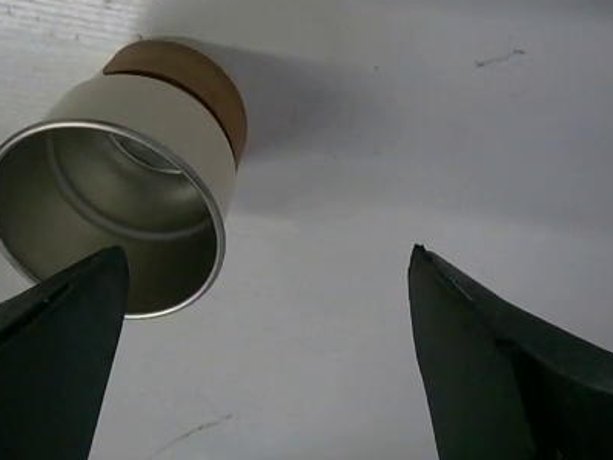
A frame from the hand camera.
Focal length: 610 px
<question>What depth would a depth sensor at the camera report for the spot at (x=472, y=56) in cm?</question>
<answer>22.8</answer>
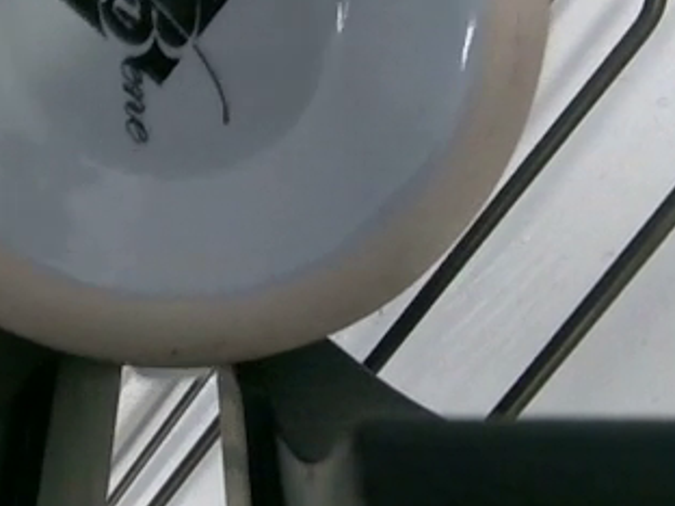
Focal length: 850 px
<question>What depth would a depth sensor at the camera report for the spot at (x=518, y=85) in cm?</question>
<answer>7.2</answer>
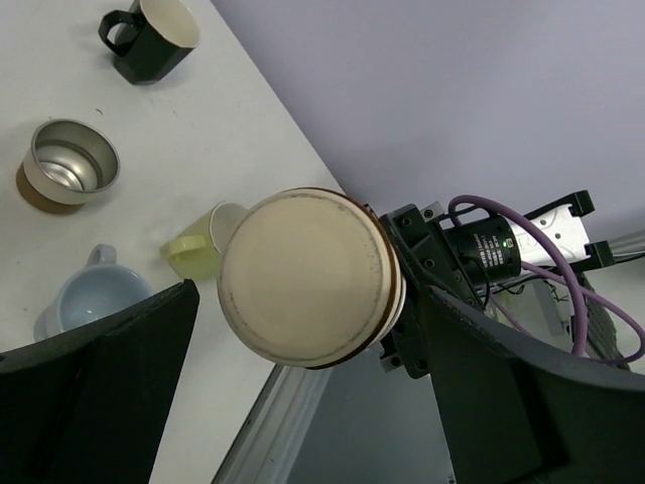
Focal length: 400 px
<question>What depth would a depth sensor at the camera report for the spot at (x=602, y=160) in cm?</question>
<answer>71.8</answer>
